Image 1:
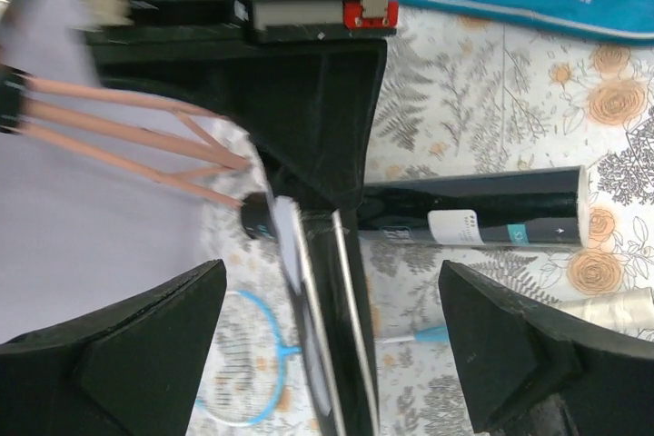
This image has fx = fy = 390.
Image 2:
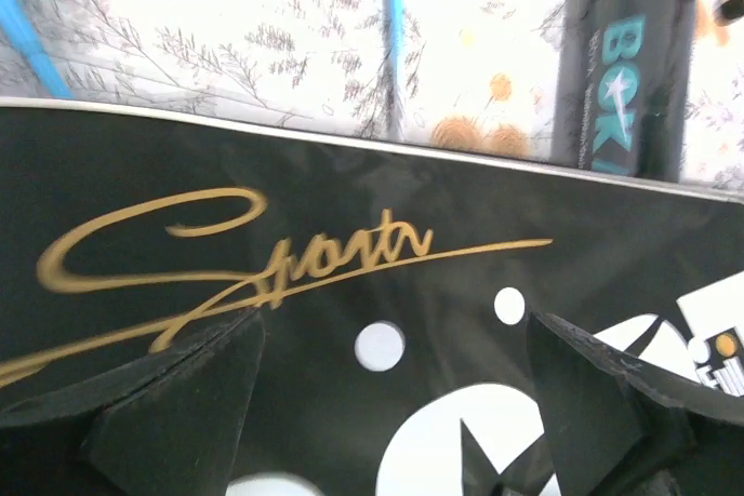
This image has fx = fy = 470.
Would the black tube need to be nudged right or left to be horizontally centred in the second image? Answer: Left.
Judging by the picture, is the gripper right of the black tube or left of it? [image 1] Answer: Left.
